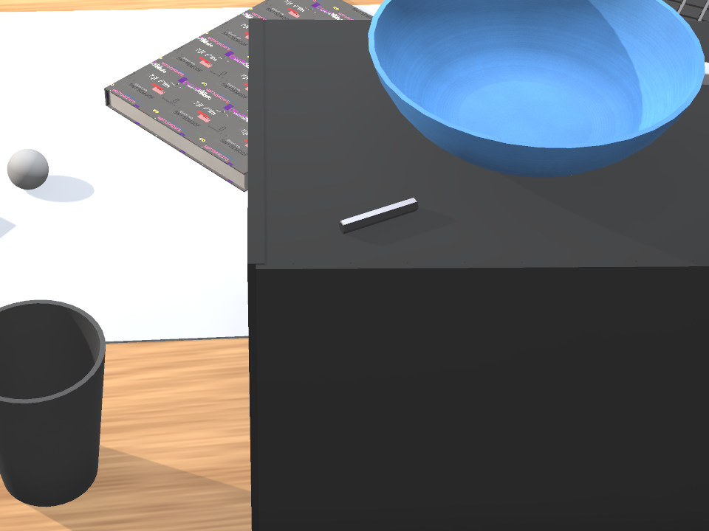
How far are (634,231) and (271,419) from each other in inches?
8.34

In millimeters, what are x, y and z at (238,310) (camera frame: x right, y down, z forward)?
(-78, 31, 1018)

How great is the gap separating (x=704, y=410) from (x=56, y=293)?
44.8cm

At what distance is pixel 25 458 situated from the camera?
33.63 inches

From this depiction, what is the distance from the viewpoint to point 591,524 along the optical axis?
871mm

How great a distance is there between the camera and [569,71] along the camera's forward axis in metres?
0.844

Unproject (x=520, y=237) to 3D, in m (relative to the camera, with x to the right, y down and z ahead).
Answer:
(0.082, -0.014, 0.750)

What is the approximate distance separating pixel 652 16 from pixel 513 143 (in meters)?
0.154

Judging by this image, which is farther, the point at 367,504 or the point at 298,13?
the point at 298,13

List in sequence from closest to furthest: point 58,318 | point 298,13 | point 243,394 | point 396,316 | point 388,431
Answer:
point 396,316 < point 388,431 < point 58,318 < point 243,394 < point 298,13

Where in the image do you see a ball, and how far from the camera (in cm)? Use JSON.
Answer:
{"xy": [27, 169], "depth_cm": 108.4}

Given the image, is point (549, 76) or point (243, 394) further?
point (243, 394)

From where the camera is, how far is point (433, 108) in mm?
814

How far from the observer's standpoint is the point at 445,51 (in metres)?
0.839

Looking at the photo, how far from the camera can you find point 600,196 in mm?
775

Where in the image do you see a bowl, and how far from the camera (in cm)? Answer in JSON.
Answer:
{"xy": [538, 77], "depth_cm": 84.4}

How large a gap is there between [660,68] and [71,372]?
38.2cm

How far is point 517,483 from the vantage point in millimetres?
843

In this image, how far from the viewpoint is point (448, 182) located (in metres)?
0.779
